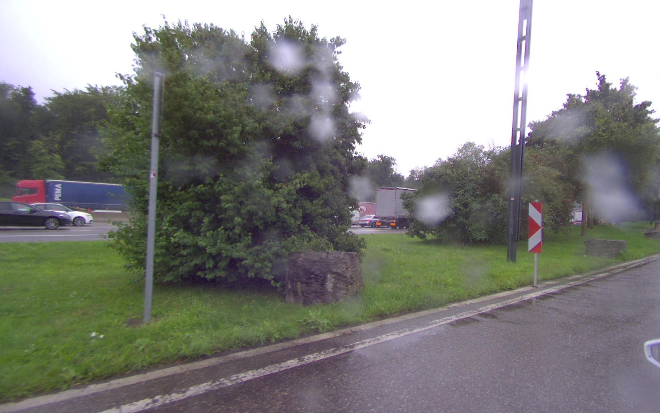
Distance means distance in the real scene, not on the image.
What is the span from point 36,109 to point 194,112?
8708 cm

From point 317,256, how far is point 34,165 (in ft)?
246

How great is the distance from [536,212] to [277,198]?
5.24m

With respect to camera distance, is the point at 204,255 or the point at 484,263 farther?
the point at 484,263

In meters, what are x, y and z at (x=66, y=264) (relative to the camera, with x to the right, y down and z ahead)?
(-7.39, 1.47, 9.42)

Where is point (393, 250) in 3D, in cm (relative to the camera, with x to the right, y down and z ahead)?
(197, 131, 1103)

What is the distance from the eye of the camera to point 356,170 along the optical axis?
7.74 m

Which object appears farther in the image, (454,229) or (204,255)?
(454,229)

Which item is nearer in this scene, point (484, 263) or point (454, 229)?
point (484, 263)

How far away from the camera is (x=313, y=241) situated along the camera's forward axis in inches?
225

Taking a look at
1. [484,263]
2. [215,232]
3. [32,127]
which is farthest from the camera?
[32,127]

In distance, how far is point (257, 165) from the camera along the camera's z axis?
17.4 ft

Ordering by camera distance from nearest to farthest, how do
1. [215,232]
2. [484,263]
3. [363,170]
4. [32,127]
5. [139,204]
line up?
1. [215,232]
2. [139,204]
3. [363,170]
4. [484,263]
5. [32,127]

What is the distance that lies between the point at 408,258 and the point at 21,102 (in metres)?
88.3

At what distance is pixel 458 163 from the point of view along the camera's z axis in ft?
49.0

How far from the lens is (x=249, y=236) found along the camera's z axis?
589 centimetres

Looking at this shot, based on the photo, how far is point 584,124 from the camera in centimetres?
1773

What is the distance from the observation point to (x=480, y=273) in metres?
7.28

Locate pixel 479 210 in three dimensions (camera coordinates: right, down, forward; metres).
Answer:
(5.84, 0.04, 13.45)

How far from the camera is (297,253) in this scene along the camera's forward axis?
5.16 m

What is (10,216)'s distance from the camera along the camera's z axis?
17242 millimetres

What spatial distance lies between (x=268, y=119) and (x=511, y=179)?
16.7 feet

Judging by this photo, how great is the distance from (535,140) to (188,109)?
32075 millimetres
